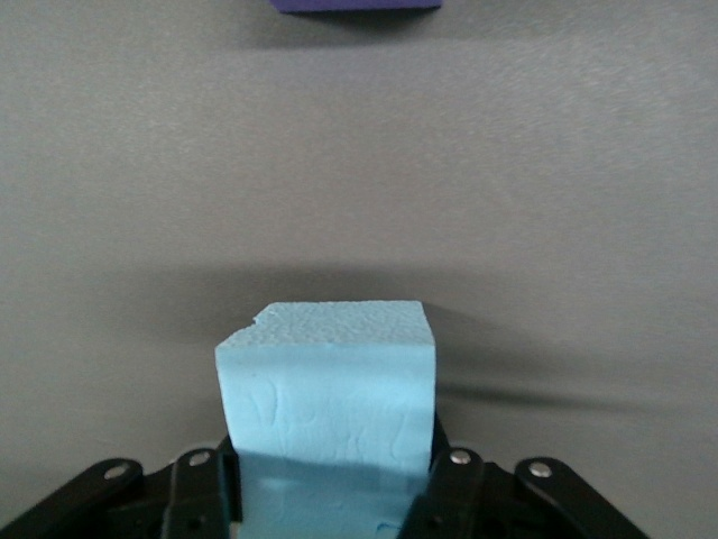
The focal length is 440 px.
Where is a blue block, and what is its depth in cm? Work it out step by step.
Position in the image: (328, 382)
Edge pixels: (227, 419), (432, 419)
Apparent span = 432 - 227 = 205 px
Physical span ≈ 5.5 cm
Depth = focal length × physical span / apparent span = 440 × 5.5 / 205 = 11.8 cm
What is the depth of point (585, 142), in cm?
15.2
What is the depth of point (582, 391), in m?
0.164
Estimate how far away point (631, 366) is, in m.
0.159
